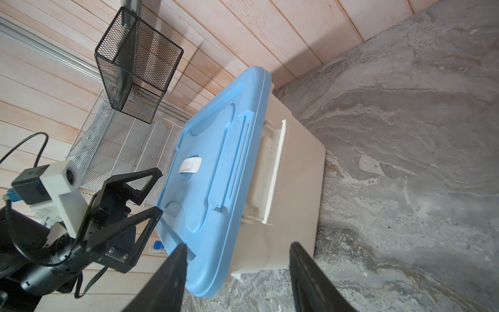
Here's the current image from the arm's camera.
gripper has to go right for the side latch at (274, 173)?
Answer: Yes.
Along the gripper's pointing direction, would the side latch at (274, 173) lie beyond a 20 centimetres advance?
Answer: No.
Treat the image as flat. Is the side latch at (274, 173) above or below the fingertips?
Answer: Above.
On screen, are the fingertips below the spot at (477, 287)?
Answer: No.
